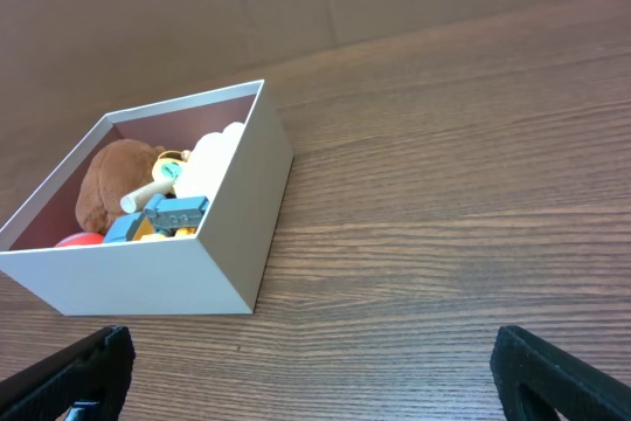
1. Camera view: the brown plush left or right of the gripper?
Left
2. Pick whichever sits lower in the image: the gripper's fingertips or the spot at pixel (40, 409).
The spot at pixel (40, 409)
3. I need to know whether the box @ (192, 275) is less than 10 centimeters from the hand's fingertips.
No
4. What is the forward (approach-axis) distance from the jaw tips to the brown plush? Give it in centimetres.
25.1 centimeters
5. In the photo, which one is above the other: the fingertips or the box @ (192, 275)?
The box @ (192, 275)
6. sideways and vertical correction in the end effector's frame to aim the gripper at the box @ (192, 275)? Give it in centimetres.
7.8 centimeters to the left, 7.5 centimeters down
